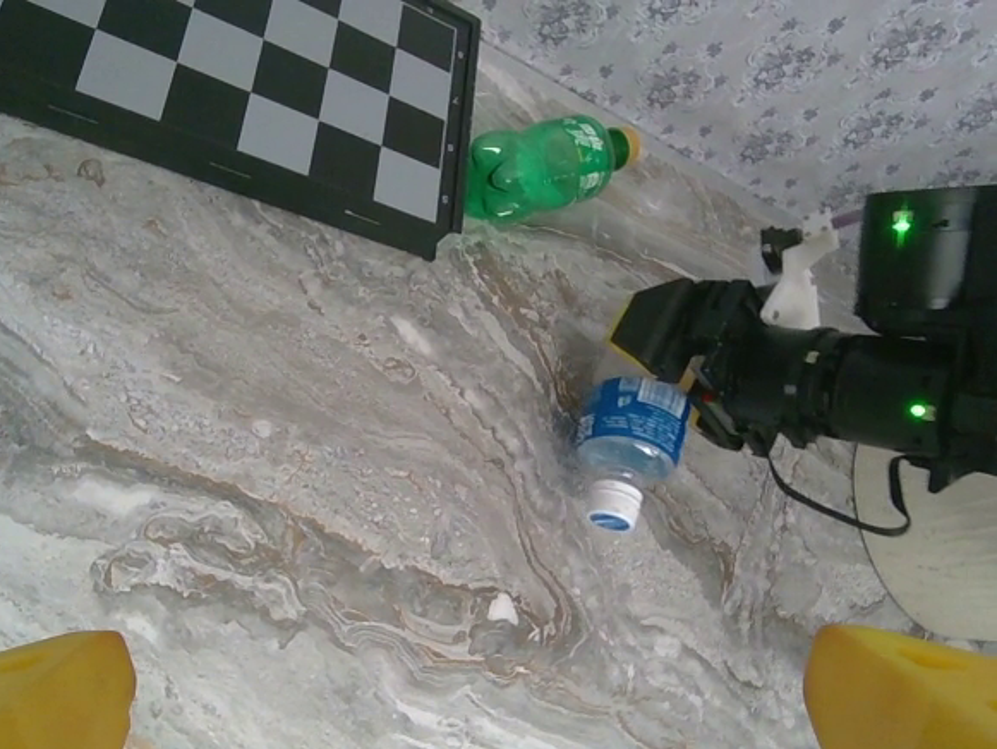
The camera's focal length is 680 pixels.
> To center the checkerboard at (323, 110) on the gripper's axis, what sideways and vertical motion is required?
8.4 cm to the left, 6.2 cm up.
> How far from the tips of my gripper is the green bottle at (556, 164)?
About 42.1 cm.
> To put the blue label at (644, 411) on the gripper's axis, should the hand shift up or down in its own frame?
Down.
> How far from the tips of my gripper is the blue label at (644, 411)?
About 32.8 cm.
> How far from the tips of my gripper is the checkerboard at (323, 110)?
About 37.9 cm.
